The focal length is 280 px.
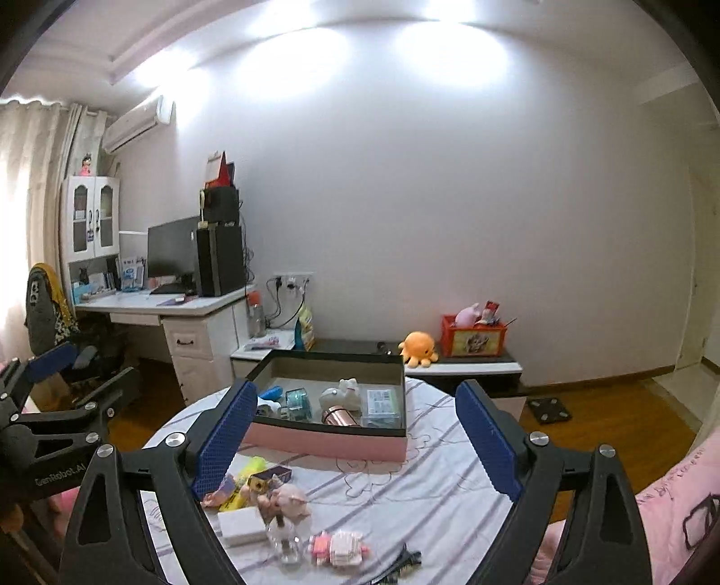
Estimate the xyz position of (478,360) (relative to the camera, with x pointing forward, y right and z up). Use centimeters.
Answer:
(125.2, 60.8, -25.7)

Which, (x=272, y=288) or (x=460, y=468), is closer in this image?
(x=460, y=468)

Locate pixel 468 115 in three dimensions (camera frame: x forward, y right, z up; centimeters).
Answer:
(119.0, 64.4, 108.8)

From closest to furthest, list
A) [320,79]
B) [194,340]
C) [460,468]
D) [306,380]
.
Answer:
[460,468]
[306,380]
[194,340]
[320,79]

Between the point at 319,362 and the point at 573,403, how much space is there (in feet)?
5.858

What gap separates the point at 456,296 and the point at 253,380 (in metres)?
1.251

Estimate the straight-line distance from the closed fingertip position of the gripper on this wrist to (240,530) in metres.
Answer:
0.233

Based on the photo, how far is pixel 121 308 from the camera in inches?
45.94

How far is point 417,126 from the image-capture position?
49.34 inches

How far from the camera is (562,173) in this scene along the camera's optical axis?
1.174 metres

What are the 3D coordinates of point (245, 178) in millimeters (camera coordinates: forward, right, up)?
(1449, -653, 781)

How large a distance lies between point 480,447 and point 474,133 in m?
1.644

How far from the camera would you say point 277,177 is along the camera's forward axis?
1424 mm

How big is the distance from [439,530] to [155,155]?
2498mm

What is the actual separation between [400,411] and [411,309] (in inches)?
45.30

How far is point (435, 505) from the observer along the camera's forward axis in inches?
9.78

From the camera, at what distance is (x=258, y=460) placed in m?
0.312

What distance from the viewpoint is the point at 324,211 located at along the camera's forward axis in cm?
144.2

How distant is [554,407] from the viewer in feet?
4.324

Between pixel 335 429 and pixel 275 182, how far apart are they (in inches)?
57.98

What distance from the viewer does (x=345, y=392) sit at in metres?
0.433

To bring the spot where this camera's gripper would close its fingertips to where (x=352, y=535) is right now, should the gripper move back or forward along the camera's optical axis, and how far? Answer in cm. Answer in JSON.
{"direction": "forward", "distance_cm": 7.3}

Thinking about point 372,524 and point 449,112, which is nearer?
point 372,524

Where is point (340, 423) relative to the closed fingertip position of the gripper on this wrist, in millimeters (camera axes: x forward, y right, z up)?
(226, -20, -120)

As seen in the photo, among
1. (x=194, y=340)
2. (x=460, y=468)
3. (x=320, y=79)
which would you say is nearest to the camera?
(x=460, y=468)

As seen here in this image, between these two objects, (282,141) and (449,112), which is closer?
(449,112)

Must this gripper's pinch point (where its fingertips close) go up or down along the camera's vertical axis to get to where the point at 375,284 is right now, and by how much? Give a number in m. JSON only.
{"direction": "up", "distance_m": 0.165}
